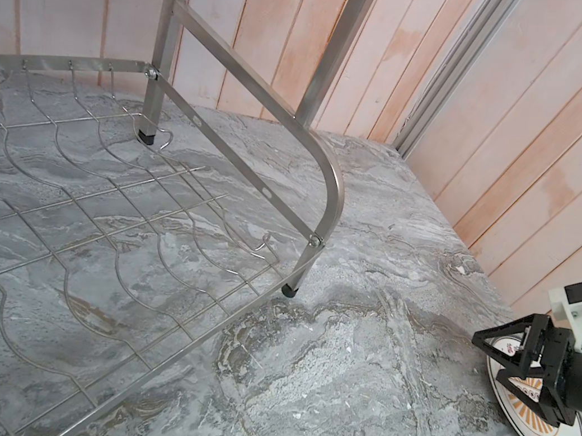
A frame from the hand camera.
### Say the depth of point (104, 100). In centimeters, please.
It's roughly 49 cm from the lens.

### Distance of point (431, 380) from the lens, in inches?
Somewhere near 15 in.

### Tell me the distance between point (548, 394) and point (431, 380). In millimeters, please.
I'd say 124 mm.

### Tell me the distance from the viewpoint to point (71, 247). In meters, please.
Depth: 0.35 m.

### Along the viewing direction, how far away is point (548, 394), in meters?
Close to 0.33 m.

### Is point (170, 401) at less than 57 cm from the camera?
yep

